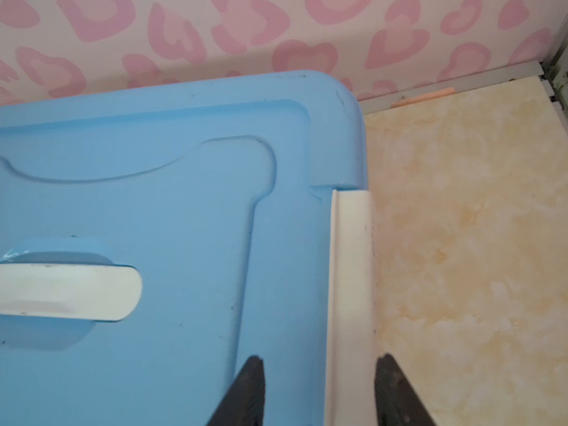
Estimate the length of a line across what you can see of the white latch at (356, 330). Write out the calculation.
Physical size ≈ 1.8 cm
Edges: (328, 332), (373, 330)
Apparent size = √((373 - 328)² + (332 - 330)²) = 45 px
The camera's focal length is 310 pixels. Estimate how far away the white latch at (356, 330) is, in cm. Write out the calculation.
Distance = focal length · physical size / apparent size = 310 · 1.8 / 45 = 12.4 cm
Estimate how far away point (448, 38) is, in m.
0.336
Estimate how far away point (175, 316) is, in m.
0.142
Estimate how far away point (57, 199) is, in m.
0.183
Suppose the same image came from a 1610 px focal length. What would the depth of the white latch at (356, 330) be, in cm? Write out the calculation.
Distance = focal length · physical size / apparent size = 1610 · 1.8 / 45 = 64.4 cm
